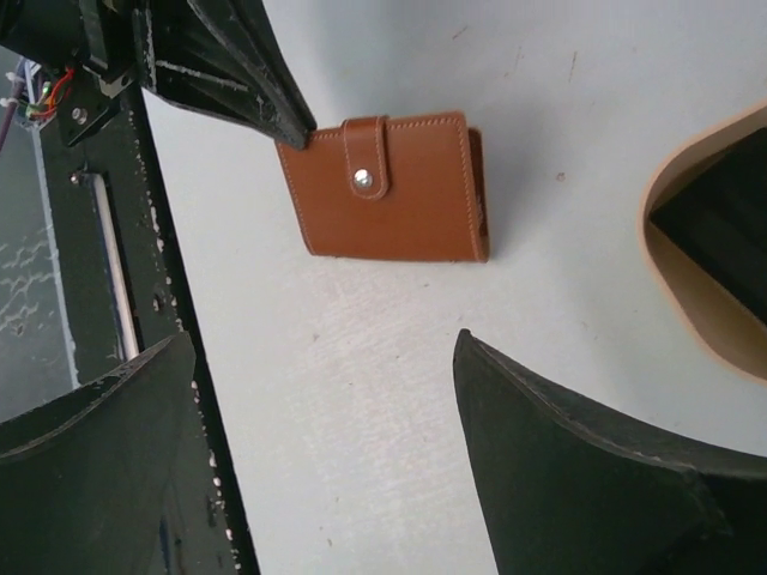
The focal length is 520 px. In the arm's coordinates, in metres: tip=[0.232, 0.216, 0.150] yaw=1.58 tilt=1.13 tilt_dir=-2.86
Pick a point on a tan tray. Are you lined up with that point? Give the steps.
Tan tray: pixel (730, 332)
Spot straight below the gripper: (458, 357)
Offset right in the picture ~ 0.115 m
Offset up in the picture ~ 0.008 m
Picture right, in the arm's axes = (cos(yaw), sin(yaw)) = (cos(1.58), sin(1.58)) = (-0.009, 1.000)
Picture up, in the arm's axes = (-sin(yaw), cos(yaw)) = (-1.000, -0.009)
Move = offset right * picture right + offset up * picture up = 0.115 * (-0.009, 1.000) + 0.008 * (-1.000, -0.009) = (-0.009, 0.115) m
New position = tip + move = (0.232, 0.216) + (-0.009, 0.115) = (0.223, 0.331) m
Distance to move = sqrt((-0.009)**2 + 0.115**2) = 0.115 m
Lined up (within 0.02 m)? 0.115 >= 0.02, so no
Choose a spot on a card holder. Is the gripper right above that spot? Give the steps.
Card holder: pixel (384, 174)
Spot straight below the gripper: (458, 357)
Offset right in the picture ~ -0.018 m
Offset up in the picture ~ 0.087 m
Picture right, in the arm's axes = (cos(yaw), sin(yaw)) = (cos(1.58), sin(1.58)) = (-0.009, 1.000)
Picture up, in the arm's axes = (-sin(yaw), cos(yaw)) = (-1.000, -0.009)
Move = offset right * picture right + offset up * picture up = -0.018 * (-0.009, 1.000) + 0.087 * (-1.000, -0.009) = (-0.087, -0.019) m
New position = tip + move = (0.232, 0.216) + (-0.087, -0.019) = (0.145, 0.197) m
Distance to move = sqrt((-0.087)**2 + (-0.019)**2) = 0.089 m
Lined up (within 0.02 m)? 0.089 >= 0.02, so no
